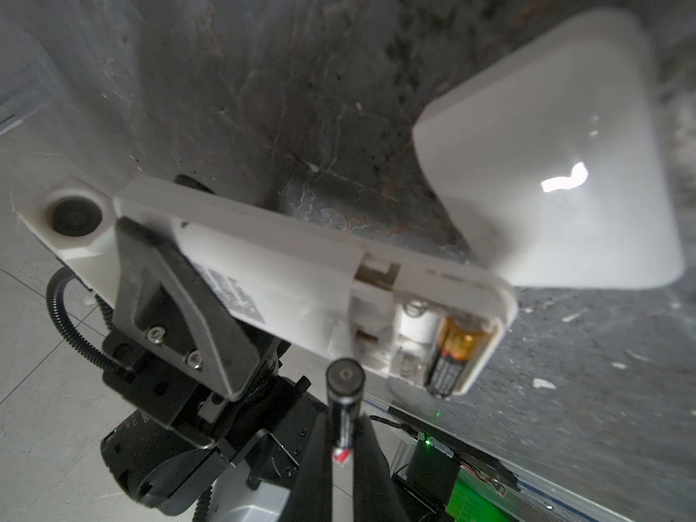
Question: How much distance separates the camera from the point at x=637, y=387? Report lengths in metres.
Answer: 0.104 metres

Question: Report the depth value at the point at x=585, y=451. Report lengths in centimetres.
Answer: 17.2 centimetres

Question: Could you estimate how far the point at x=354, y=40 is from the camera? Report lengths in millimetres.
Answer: 68 millimetres

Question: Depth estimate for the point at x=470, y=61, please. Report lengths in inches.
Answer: 2.3 inches

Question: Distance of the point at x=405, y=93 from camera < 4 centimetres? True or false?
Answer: False

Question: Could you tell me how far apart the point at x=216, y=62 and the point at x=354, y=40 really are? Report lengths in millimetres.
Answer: 57 millimetres

